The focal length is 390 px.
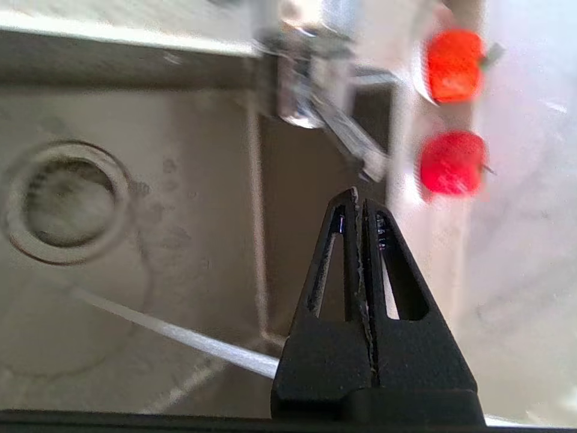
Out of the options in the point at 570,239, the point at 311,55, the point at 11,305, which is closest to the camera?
the point at 311,55

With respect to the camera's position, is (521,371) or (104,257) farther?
(521,371)

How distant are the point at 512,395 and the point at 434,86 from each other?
0.44m

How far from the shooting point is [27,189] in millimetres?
330

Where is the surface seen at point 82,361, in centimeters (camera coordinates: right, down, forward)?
(-19.7, 13.9, 38.5)

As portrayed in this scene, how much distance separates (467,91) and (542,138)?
112mm

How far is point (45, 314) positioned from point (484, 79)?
1.738ft

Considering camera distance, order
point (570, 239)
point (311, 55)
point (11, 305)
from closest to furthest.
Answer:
point (311, 55)
point (11, 305)
point (570, 239)

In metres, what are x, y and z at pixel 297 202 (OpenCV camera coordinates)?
(0.013, -0.019, 0.520)

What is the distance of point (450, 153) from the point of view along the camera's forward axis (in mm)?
431

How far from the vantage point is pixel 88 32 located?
0.530 ft

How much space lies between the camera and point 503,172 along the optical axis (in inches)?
18.53

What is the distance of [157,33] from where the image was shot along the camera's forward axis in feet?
0.60

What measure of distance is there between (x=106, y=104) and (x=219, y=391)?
381 millimetres

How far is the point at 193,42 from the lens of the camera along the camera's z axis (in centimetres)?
20.1

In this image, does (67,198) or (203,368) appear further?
(203,368)

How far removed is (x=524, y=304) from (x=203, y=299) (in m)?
0.42

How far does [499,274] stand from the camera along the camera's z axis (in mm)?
501

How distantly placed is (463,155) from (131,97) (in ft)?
1.16

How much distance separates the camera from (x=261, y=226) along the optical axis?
563mm

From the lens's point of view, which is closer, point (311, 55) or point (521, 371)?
point (311, 55)

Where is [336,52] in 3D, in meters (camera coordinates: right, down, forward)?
(0.022, -0.075, 0.177)

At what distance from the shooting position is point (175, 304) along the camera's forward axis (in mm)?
466
